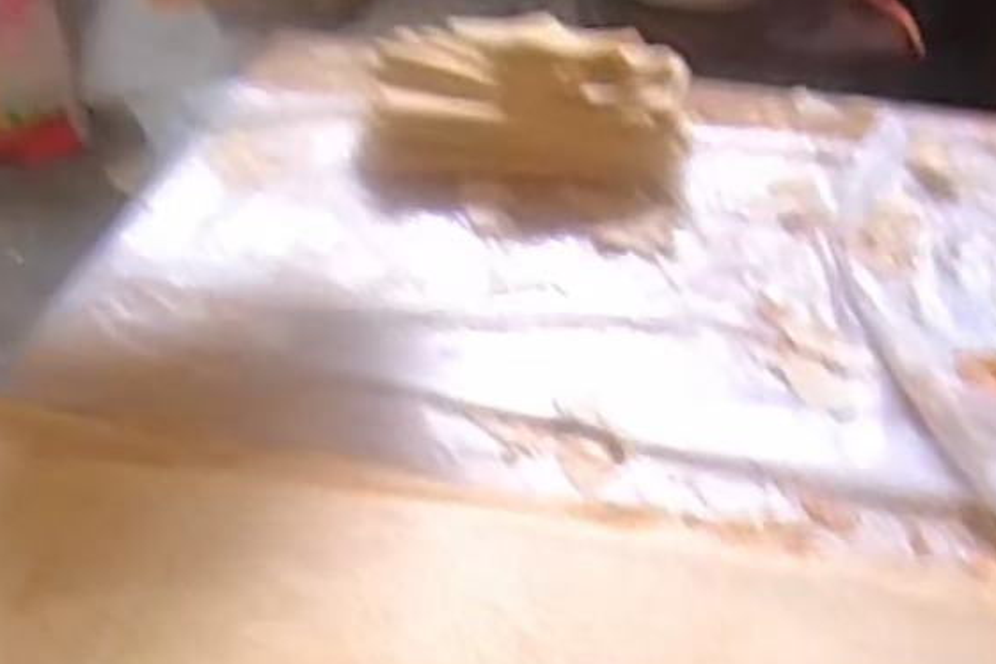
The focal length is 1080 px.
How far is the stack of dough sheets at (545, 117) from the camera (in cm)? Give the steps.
Edges: (367, 90), (688, 136)
Actual size ≈ 28.0 cm
Size in the image = √((688 - 367)² + (136 - 90)²) = 324 px
Depth = focal length × actual size / size in the image = 1080 × 28.0 / 324 = 93.3 cm
